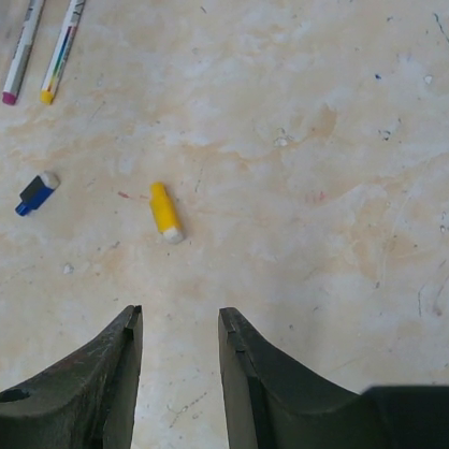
(1) When the yellow-capped pen seen at [169, 226] is pulled away from the white pen seen at [18, 63], which side of the yellow-capped pen seen at [169, 226] goes last, right or left?
Solution: Left
(2) From the camera's view, the space between the white pen seen at [18, 63] and the yellow-capped pen seen at [169, 226] lies on which side of the yellow-capped pen seen at [169, 226], right or left?
Solution: Left
(3) If the picture were mirrored top-to-bottom, would the white pen seen at [18, 63] then sit nearer the bottom edge than the yellow-capped pen seen at [169, 226]?
Solution: Yes
